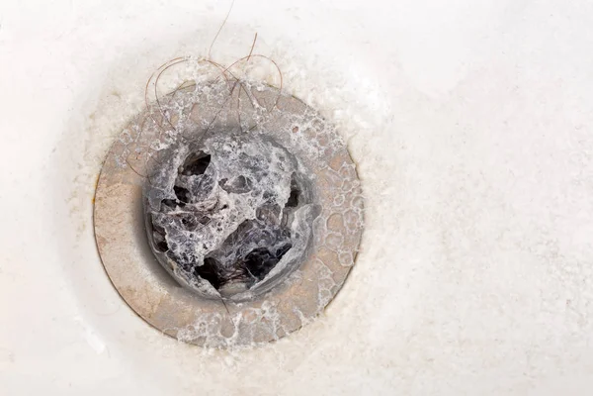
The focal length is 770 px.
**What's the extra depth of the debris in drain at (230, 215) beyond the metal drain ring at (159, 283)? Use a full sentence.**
The debris in drain at (230, 215) sits deeper in the scene than the metal drain ring at (159, 283), by 0.030 metres.

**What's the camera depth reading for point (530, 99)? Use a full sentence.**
In this image, the depth of point (530, 99) is roughly 0.182 metres.

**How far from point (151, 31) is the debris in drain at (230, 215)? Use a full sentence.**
The direct distance between the debris in drain at (230, 215) and point (151, 31) works out to 0.060 metres.

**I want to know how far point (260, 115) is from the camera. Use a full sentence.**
The range from the camera to point (260, 115) is 0.191 metres.

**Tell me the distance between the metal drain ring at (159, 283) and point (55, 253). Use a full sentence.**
As the crow flies, the metal drain ring at (159, 283) to point (55, 253) is 0.026 metres.

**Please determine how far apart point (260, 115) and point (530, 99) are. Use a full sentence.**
The segment joining point (260, 115) and point (530, 99) has a length of 0.065 metres.

